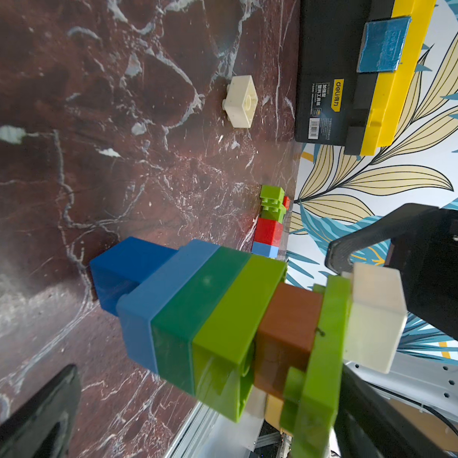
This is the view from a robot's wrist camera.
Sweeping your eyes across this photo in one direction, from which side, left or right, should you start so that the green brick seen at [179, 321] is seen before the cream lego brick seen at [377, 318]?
Left
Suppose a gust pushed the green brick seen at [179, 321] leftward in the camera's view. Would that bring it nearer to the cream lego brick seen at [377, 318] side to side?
No
